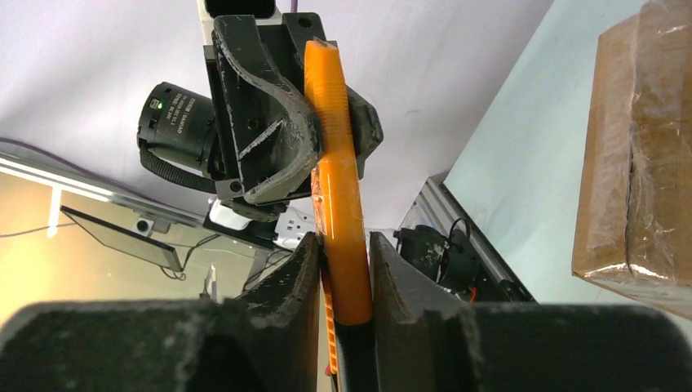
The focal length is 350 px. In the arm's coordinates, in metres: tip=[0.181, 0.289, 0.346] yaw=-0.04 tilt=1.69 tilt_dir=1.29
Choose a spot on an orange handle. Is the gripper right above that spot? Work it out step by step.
Orange handle: pixel (334, 175)
Going straight down, the gripper lands: right of the image
Offset right in the image ≈ 0.032 m (measured in the arm's xy plane; from this camera angle, the point appears left of the landing spot)
Offset up in the image ≈ -0.009 m
Image right, in the arm's axes = (cos(yaw), sin(yaw)) = (cos(-0.04), sin(-0.04)) = (0.999, -0.040)
Image up, in the arm's axes = (-sin(yaw), cos(yaw)) = (0.040, 0.999)
Move = offset right · image right + offset up · image up = 0.032 · (0.999, -0.040) + (-0.009) · (0.040, 0.999) = (0.032, -0.010) m
Target = tip + move = (0.181, 0.289) + (0.032, -0.010) = (0.213, 0.279) m
Length of the move = √(0.032² + (-0.010)²) = 0.034 m
Lined up (within 0.02 m)? 0.034 ≥ 0.02, so no
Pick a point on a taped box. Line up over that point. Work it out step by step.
Taped box: pixel (632, 237)
Going straight down, the gripper lands: right of the image
Offset right in the image ≈ 0.037 m (measured in the arm's xy plane; from this camera angle, the point appears left of the landing spot)
Offset up in the image ≈ 0.042 m
Image right, in the arm's axes = (cos(yaw), sin(yaw)) = (cos(-0.04), sin(-0.04)) = (0.999, -0.040)
Image up, in the arm's axes = (-sin(yaw), cos(yaw)) = (0.040, 0.999)
Move = offset right · image right + offset up · image up = 0.037 · (0.999, -0.040) + 0.042 · (0.040, 0.999) = (0.039, 0.040) m
Target = tip + move = (0.181, 0.289) + (0.039, 0.040) = (0.220, 0.329) m
Length of the move = √(0.039² + 0.040²) = 0.056 m
Lined up already (within 0.02 m)? 0.056 ≥ 0.02, so no
